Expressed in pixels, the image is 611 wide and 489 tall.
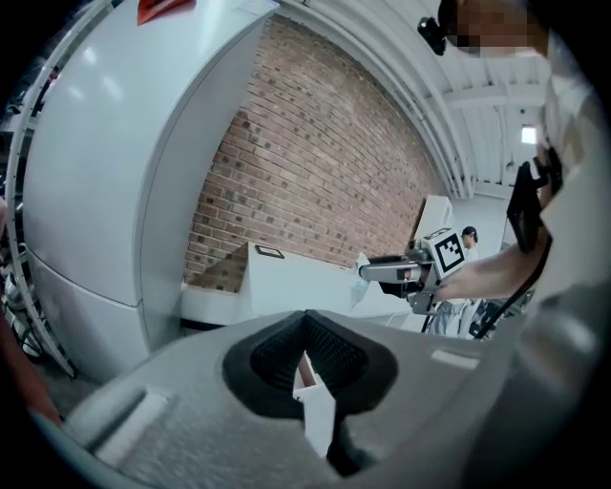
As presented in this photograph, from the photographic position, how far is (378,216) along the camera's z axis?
1.272 m

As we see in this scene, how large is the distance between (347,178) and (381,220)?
1.880 ft

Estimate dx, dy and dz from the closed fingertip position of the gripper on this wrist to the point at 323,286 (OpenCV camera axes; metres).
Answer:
(0.073, 0.156, 0.556)

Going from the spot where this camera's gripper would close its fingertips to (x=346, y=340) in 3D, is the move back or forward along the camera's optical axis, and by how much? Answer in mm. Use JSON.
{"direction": "back", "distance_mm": 45}

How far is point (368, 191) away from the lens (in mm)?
1139

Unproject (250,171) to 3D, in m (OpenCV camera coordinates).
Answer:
(-0.318, -0.407, 0.751)

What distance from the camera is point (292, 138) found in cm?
78.4

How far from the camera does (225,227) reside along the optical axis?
2.574ft

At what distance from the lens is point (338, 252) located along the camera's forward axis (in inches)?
46.82

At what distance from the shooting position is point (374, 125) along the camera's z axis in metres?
0.978

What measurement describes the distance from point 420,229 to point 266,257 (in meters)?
1.790

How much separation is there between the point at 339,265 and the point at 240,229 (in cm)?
85.2

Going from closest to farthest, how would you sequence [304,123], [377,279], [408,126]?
[377,279], [304,123], [408,126]

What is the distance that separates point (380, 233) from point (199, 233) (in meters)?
1.502

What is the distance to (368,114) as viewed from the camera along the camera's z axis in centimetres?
92.0

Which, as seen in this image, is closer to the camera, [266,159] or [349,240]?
[266,159]

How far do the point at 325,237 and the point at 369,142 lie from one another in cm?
88.9

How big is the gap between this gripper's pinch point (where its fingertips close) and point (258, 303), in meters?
0.306

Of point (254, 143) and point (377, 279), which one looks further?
point (254, 143)

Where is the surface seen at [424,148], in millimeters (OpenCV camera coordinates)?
(1506, -1195, 1335)

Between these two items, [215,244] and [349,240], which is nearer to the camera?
[215,244]

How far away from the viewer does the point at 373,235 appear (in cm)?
131.7

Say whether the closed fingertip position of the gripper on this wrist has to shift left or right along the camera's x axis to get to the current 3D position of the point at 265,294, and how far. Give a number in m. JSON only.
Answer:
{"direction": "left", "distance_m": 0.130}

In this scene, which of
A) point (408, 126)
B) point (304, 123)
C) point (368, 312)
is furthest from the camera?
point (408, 126)

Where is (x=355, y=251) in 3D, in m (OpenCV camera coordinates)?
(0.452, 0.087, 1.274)

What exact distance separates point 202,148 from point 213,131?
0.295 ft

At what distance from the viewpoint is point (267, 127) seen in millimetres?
706
